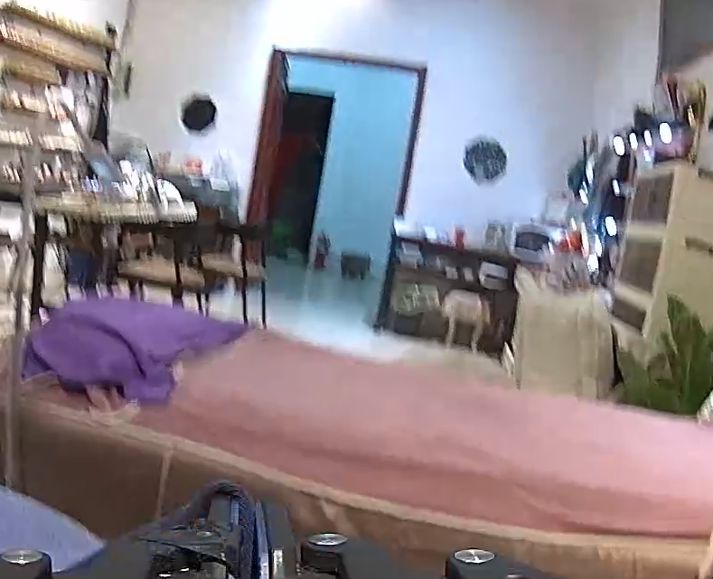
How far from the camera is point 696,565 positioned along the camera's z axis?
0.802 metres

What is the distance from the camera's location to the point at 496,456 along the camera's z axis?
94.3 cm

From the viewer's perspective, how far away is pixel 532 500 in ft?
2.830

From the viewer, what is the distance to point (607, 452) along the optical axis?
1.031m

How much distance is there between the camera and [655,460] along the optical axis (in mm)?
1033
